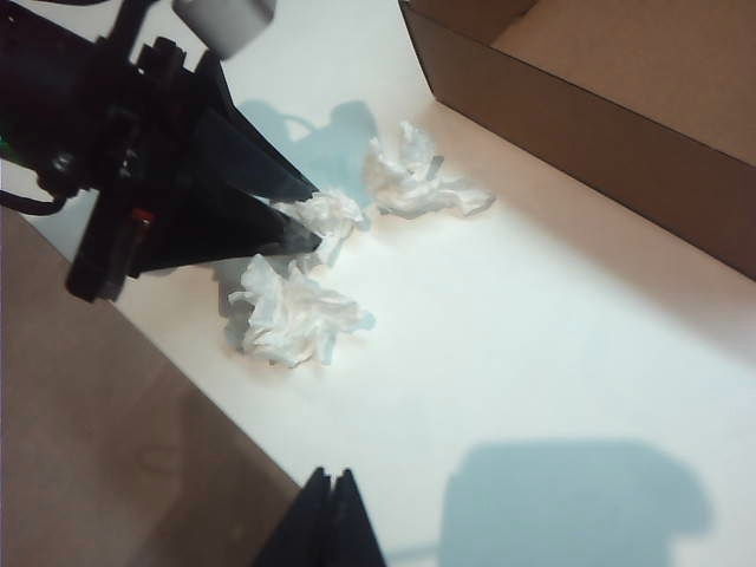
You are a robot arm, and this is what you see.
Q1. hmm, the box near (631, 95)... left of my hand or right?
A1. right

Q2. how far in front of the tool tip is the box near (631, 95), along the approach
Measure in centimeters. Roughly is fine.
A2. 21

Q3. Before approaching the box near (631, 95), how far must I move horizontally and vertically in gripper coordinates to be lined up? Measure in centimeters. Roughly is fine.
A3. 12 to the right; 2 up

